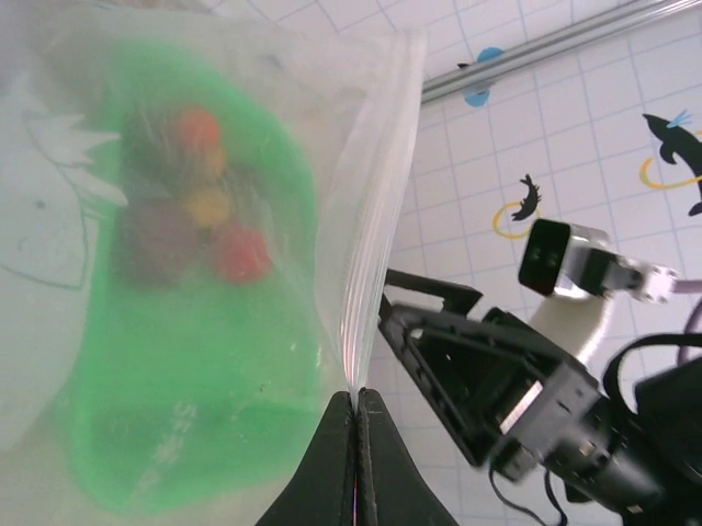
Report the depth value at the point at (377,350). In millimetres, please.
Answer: 867 millimetres
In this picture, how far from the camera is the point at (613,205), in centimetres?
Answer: 69.8 centimetres
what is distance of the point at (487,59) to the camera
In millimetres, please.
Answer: 786 millimetres
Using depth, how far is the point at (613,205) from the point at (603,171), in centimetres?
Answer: 6.0 centimetres
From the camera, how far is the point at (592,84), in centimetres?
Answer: 72.9 centimetres
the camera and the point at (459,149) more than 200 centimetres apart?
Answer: No
